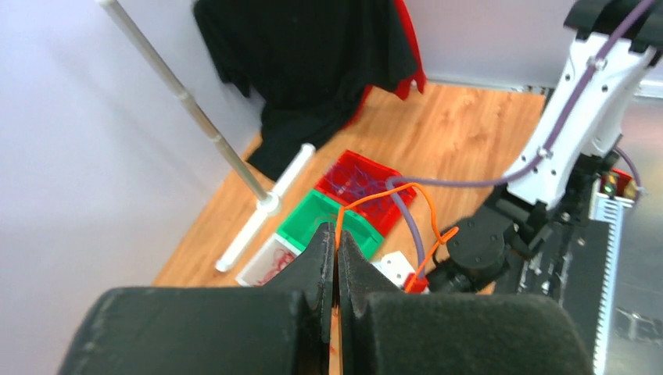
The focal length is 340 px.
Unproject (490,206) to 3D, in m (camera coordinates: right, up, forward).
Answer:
(0.185, -0.019, 0.407)

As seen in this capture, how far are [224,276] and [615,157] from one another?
0.774 m

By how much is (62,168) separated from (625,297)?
0.969 meters

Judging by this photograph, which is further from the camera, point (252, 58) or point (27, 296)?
point (252, 58)

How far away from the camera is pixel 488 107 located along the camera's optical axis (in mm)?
810

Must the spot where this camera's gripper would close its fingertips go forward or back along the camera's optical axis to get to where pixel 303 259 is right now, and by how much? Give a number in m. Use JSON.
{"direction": "back", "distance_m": 0.048}

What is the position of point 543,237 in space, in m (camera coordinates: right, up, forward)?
(0.245, -0.056, 0.397)

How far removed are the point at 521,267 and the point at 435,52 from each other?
0.614 meters

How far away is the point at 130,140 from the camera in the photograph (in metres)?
0.680

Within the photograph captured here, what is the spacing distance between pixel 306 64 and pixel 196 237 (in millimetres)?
499

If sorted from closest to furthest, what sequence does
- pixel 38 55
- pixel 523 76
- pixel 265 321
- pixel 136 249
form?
1. pixel 265 321
2. pixel 38 55
3. pixel 136 249
4. pixel 523 76

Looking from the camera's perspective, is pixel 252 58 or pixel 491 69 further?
pixel 491 69

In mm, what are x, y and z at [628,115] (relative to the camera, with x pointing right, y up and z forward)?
(609, 158, 697)

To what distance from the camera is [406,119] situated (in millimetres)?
861

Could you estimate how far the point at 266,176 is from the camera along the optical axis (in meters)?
0.873

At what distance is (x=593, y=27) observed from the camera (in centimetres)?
31.6

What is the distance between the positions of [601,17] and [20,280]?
901 millimetres

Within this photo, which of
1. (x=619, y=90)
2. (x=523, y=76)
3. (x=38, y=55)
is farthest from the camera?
(x=523, y=76)

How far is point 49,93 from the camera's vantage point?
21.60 inches

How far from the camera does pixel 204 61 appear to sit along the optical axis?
77.9 cm

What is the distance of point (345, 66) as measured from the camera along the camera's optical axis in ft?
2.499

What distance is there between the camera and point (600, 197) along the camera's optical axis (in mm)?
622

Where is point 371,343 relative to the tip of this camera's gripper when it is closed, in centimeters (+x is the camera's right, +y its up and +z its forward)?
(0.4, 0.2, -11.3)

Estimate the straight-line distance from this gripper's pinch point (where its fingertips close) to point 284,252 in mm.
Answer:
544

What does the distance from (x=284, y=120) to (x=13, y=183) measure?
22.34 inches

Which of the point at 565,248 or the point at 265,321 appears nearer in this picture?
the point at 265,321

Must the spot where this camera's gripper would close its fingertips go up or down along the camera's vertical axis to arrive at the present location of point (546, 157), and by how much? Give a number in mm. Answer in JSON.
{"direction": "up", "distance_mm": 55}
